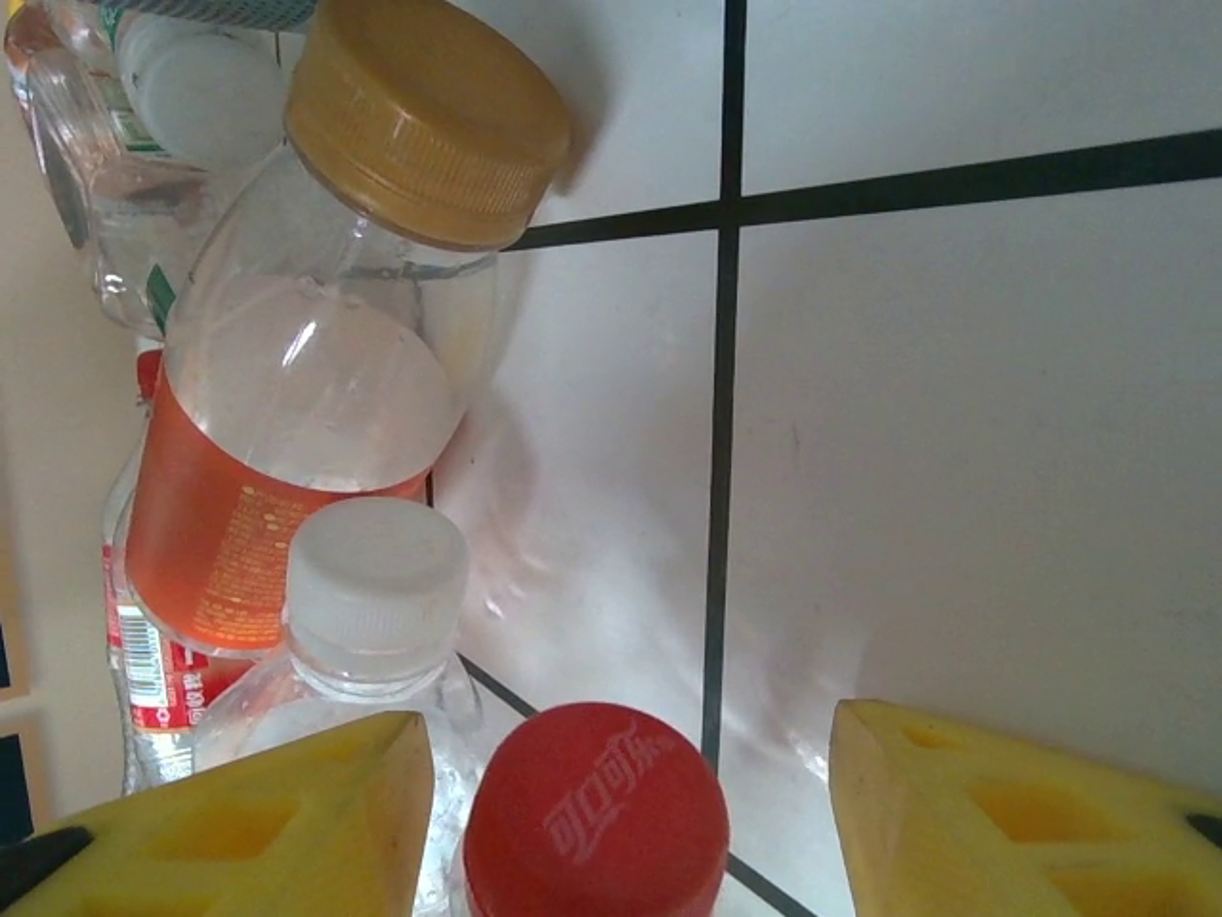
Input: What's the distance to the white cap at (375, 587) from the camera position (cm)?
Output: It's 12.6 cm away.
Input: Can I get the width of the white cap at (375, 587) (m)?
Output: I'd put it at 0.030 m.
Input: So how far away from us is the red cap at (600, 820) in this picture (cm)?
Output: 7.4 cm or so.
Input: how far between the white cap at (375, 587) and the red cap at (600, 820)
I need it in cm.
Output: It's about 6.6 cm.
